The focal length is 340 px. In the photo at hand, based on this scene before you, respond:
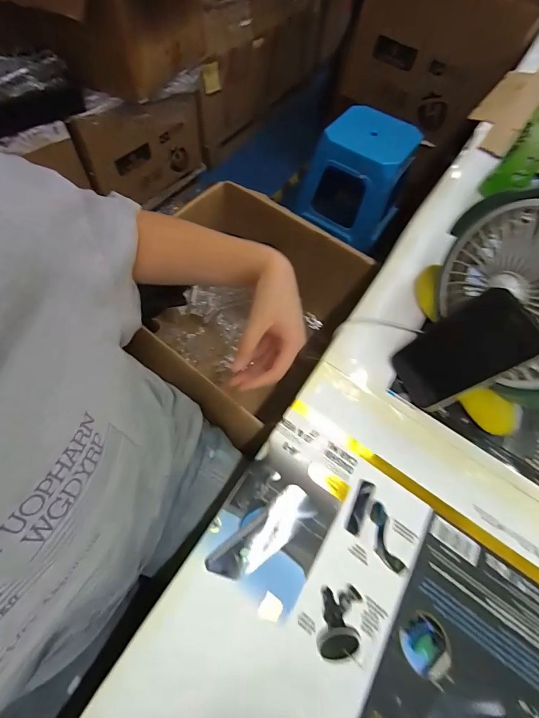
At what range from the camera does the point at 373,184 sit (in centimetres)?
110.5

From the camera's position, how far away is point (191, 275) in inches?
15.09

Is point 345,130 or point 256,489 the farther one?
point 345,130

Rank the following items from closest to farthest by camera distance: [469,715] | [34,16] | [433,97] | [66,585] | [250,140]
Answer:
1. [66,585]
2. [469,715]
3. [34,16]
4. [433,97]
5. [250,140]

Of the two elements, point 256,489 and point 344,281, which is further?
point 344,281

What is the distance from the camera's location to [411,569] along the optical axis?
1.189 feet

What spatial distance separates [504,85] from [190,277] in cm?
96.0

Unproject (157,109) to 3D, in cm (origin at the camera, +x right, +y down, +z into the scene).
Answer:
(-41.3, -92.7, 109.2)

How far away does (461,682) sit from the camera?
0.335m

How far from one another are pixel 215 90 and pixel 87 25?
629mm

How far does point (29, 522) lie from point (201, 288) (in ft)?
2.089

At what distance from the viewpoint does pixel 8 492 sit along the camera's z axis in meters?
0.200

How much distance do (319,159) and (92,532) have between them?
4.080 feet

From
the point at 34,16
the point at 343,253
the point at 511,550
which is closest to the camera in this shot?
the point at 511,550

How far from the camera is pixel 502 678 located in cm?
34.0

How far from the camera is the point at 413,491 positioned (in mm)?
390

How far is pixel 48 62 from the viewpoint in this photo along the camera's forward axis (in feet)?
2.681

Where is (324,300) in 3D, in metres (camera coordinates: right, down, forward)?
(0.127, -0.148, 0.795)

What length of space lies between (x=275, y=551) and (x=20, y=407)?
266 millimetres

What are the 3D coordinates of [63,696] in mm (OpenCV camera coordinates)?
(-227, 359, 412)

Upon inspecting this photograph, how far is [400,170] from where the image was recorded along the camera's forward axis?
1059 mm

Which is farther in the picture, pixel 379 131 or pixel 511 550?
pixel 379 131

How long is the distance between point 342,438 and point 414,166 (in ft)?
4.269
